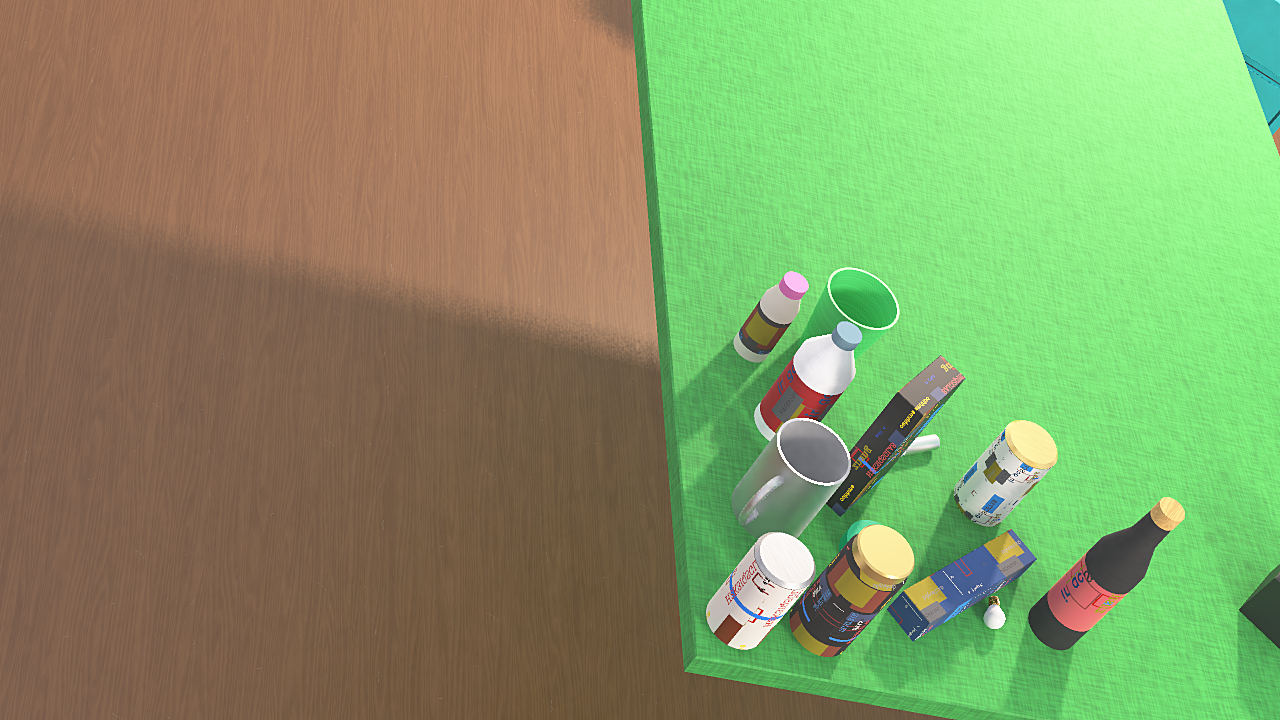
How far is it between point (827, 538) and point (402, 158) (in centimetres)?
142.8

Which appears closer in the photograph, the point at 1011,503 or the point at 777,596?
the point at 777,596

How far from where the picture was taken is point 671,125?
2.501 m

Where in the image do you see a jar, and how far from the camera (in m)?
[852,590], 1.980 m

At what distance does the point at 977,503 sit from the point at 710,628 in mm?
397

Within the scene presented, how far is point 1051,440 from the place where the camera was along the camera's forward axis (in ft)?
7.301

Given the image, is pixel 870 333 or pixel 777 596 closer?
pixel 777 596

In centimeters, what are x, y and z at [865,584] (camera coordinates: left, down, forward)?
(-21.9, 21.8, 196.7)

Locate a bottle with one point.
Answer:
(1101, 578)

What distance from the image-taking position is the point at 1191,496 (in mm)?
2456

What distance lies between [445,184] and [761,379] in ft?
3.979

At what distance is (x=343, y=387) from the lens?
9.852 feet

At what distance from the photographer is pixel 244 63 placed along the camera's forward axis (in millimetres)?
3349

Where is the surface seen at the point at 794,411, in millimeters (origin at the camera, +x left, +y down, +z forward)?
(-167, 56, 2187)

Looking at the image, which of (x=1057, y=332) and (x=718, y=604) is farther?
(x=1057, y=332)

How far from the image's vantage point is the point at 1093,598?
84.03 inches

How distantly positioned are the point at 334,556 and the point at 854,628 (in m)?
1.014

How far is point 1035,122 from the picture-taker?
2.827 m

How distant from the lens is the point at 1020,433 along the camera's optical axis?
2.212 metres
